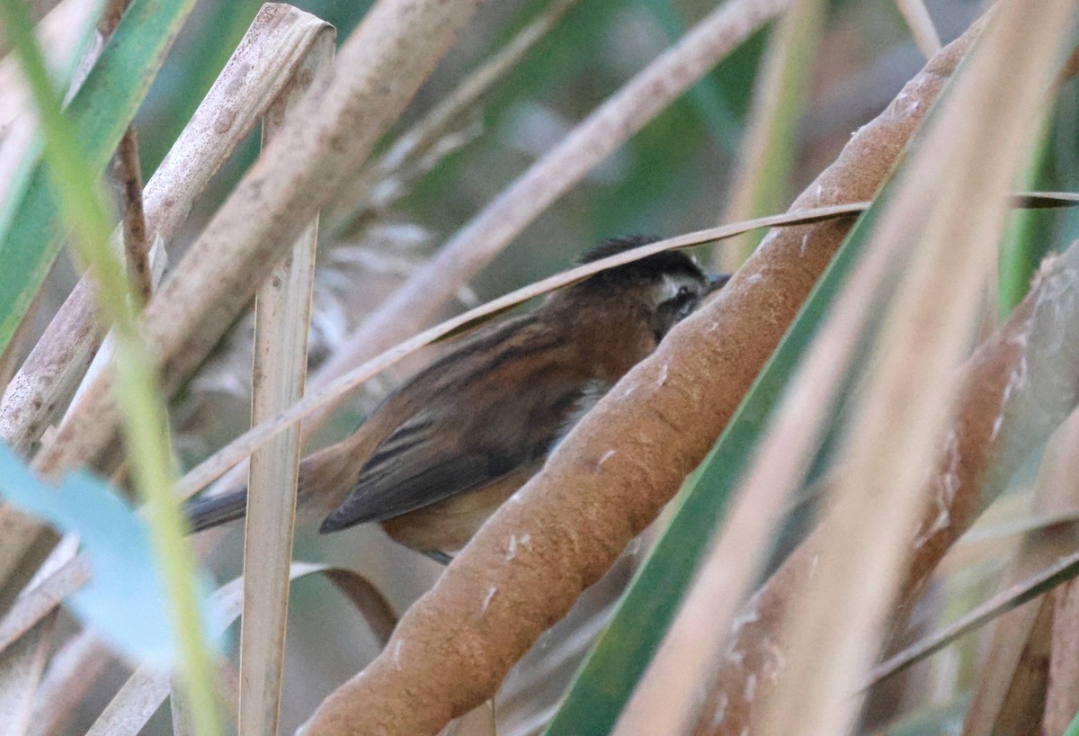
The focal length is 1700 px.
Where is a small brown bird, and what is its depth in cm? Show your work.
Location: (490, 406)
Endpoints: (192, 526), (697, 268)
Span in pixels = sqrt((697 - 192)**2 + (526 - 268)**2) = 567 px
Physical span ~ 11.2 cm
Distance from the camera = focal length * physical span / span in pixels = 1700 * 11.2 / 567 = 33.6 cm
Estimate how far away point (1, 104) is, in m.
0.220
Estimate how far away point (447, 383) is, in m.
0.338
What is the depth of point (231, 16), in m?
0.289
